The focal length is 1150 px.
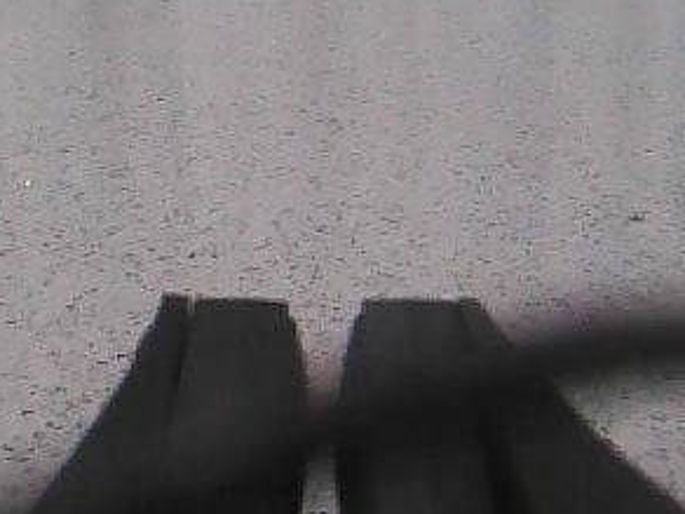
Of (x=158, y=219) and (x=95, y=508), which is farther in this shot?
(x=158, y=219)

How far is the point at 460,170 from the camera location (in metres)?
0.435

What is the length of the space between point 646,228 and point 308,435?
0.314 metres

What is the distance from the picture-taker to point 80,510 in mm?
82

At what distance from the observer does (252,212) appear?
40.1cm

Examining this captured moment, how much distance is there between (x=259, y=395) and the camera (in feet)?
0.319

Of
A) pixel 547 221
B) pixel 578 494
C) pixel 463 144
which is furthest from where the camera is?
pixel 463 144

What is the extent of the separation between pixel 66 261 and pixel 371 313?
27.1 centimetres

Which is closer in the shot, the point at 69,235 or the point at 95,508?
the point at 95,508

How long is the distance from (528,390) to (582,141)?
376 mm

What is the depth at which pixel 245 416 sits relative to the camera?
3.71 inches

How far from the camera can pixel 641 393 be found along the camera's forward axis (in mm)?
302

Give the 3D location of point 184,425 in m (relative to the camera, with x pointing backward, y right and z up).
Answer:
(-0.093, -0.012, -0.013)

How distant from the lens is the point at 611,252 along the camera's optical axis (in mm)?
373

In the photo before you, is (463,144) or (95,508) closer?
(95,508)

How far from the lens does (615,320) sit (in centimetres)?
33.5

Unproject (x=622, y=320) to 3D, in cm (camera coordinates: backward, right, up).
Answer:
(-33.5, 8.0, -1.8)

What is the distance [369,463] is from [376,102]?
421mm

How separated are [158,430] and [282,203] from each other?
31.7cm

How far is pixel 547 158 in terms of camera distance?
0.445m

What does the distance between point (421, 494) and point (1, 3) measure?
0.632 m

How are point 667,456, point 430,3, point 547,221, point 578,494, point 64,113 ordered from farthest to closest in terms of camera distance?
point 430,3, point 64,113, point 547,221, point 667,456, point 578,494

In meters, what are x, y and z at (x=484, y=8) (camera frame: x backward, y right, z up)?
(-0.659, 0.083, 0.144)
